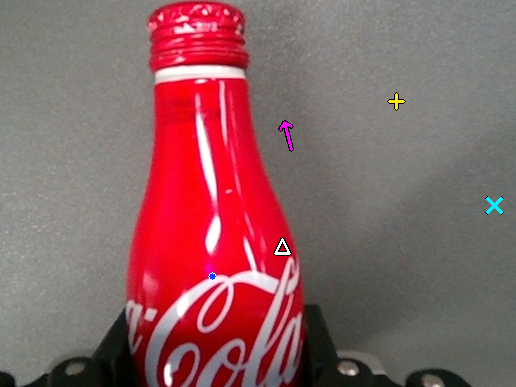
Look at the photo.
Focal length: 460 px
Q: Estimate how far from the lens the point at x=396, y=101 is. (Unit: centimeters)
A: 15.6 cm
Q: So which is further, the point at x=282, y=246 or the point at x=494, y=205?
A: the point at x=494, y=205
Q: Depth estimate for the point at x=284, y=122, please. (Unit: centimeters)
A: 15.8 cm
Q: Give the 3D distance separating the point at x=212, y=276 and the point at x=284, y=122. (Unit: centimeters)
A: 7.1 cm
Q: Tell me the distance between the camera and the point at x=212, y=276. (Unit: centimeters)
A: 10.5 cm
